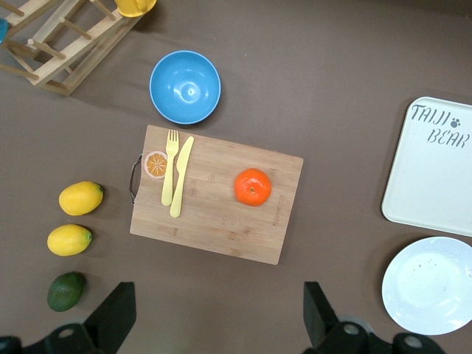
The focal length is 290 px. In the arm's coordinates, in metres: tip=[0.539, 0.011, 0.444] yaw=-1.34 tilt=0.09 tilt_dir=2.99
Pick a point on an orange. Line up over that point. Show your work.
Orange: pixel (253, 184)
Where the gripper would land: (239, 178)
Error right in the picture ≈ 0.026 m
Error up in the picture ≈ -0.011 m
Picture right, in the arm's axes = (cos(yaw), sin(yaw)) = (cos(-1.34), sin(-1.34)) = (0.229, -0.973)
Picture up, in the arm's axes = (-sin(yaw), cos(yaw)) = (0.973, 0.229)
Move = error right · picture right + error up · picture up = 0.026 · (0.229, -0.973) + (-0.011) · (0.973, 0.229) = (-0.005, -0.028) m
Goal = tip + move = (0.539, 0.011) + (-0.005, -0.028) = (0.534, -0.017) m
Length of the move = √((-0.005)² + (-0.028)²) = 0.028 m
Lined up before the move (within 0.02 m)? 0.028 ≥ 0.02, so no
